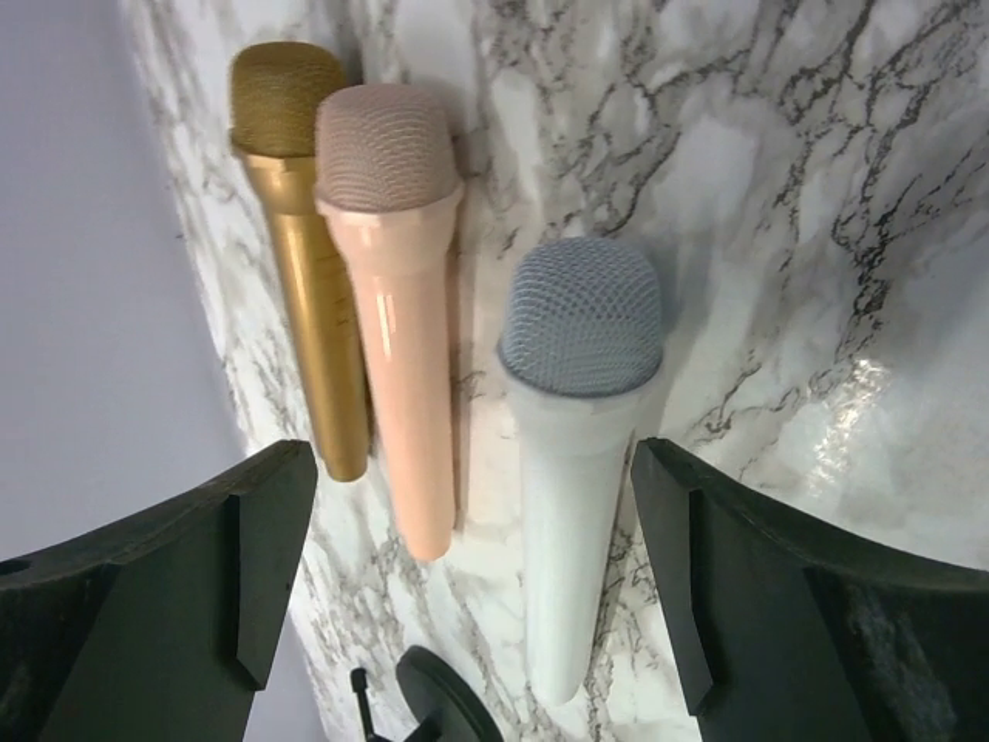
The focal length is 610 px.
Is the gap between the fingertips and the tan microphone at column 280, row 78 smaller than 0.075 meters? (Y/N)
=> N
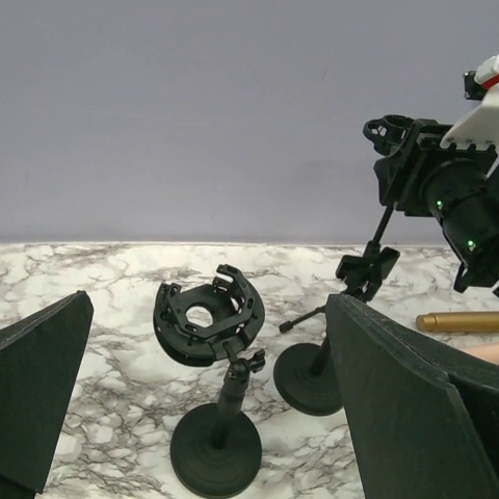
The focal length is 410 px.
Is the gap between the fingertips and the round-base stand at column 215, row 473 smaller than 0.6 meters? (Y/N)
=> Y
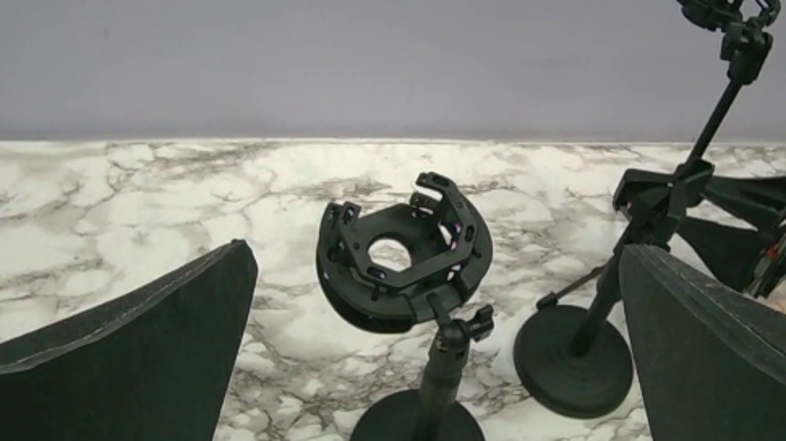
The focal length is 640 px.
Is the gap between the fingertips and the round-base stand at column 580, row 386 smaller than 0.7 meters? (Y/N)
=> Y
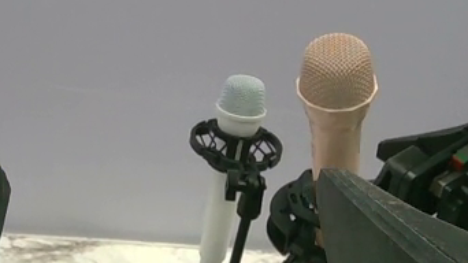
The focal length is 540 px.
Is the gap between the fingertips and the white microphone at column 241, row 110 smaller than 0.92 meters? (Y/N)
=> Y
